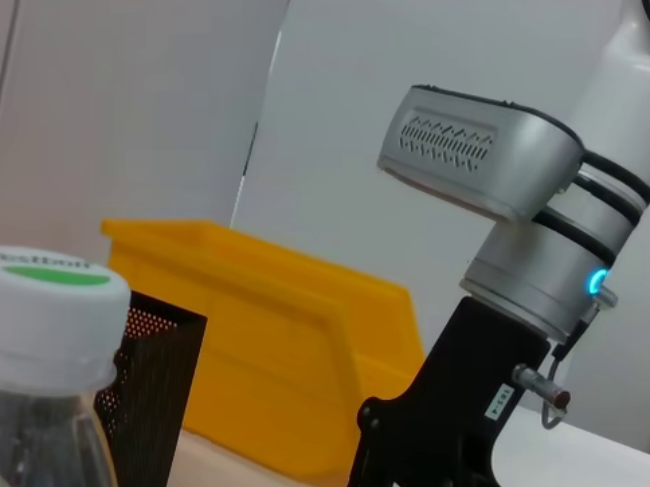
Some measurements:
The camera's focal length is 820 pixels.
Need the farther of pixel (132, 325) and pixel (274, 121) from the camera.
pixel (274, 121)
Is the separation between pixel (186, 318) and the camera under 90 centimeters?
yes
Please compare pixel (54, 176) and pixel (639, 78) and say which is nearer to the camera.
pixel (639, 78)
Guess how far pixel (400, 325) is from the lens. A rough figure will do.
60 centimeters
